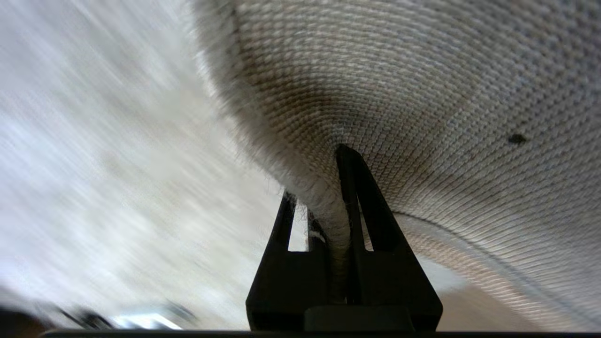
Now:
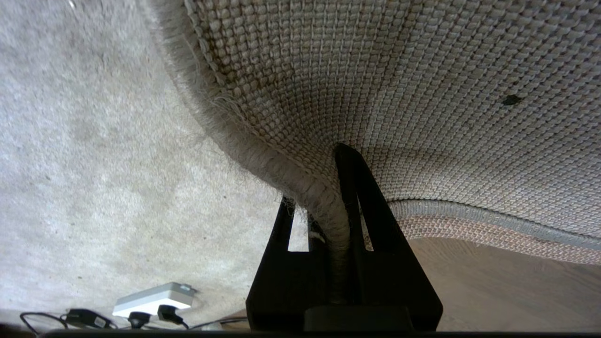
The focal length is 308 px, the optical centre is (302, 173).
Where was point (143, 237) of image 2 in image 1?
[148, 256]
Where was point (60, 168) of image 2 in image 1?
[87, 187]
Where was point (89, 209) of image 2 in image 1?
[107, 225]
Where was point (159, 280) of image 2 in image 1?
[160, 299]
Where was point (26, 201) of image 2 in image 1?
[59, 209]
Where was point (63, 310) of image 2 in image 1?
[76, 309]
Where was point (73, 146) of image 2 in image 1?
[100, 172]
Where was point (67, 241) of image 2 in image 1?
[88, 249]
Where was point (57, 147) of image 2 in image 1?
[88, 171]
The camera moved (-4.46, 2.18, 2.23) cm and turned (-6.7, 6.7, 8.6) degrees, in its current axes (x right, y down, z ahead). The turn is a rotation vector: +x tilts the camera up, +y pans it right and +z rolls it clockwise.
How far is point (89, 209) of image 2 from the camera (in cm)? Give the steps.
Match in image 1: (107, 225)
Lens distortion: small
Corrected for the turn = (107, 225) rotated by (6.7, -6.7, -8.6) degrees = (65, 225)
Disparity in x = 65 − 89 = -24 px
Pixels from centre = 65 − 302 = -237 px
Depth = (focal length × move right − pixels from centre × move ahead) / disparity = (308 × (-4.46) − (-237) × 2.23) / (-24) = (-1373.68 − (-528.51)) / (-24) = -845.17 / (-24) = 35.2 cm
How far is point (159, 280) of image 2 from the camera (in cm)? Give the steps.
Match in image 1: (160, 299)
Lens distortion: small
Corrected for the turn = (160, 299) rotated by (6.7, -6.7, -8.6) degrees = (140, 287)
Disparity in x = 140 − 159 = -19 px
Pixels from centre = 140 − 302 = -162 px
Depth = (focal length × move right − pixels from centre × move ahead) / disparity = (308 × (-4.46) − (-162) × 2.23) / (-19) = (-1373.68 − (-361.26)) / (-19) = -1012.42 / (-19) = 53.3 cm
